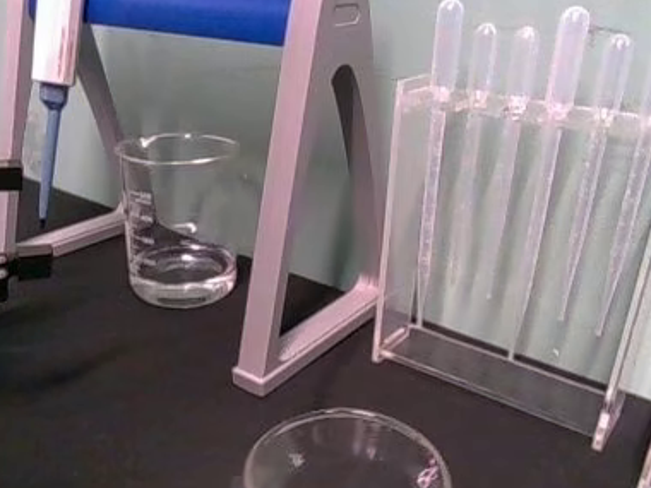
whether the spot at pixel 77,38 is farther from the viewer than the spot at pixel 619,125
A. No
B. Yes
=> B. Yes
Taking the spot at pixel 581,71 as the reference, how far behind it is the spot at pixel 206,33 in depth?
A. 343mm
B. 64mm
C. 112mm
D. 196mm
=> B. 64mm
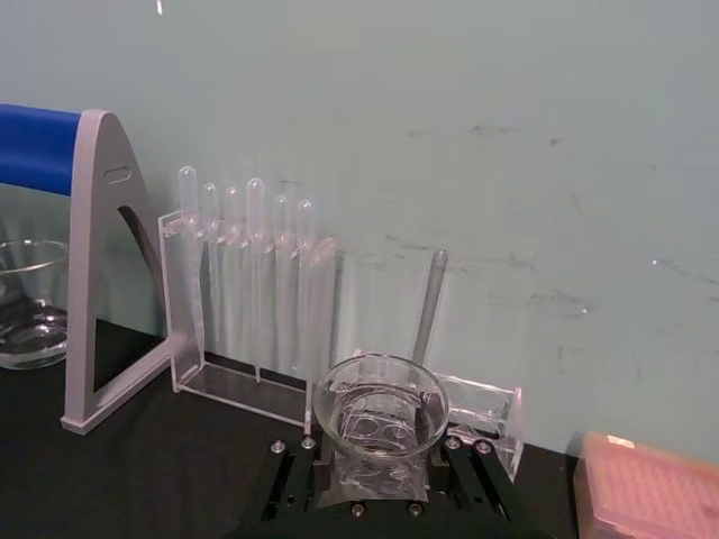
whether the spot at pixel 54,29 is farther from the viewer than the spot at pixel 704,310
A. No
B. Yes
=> B. Yes
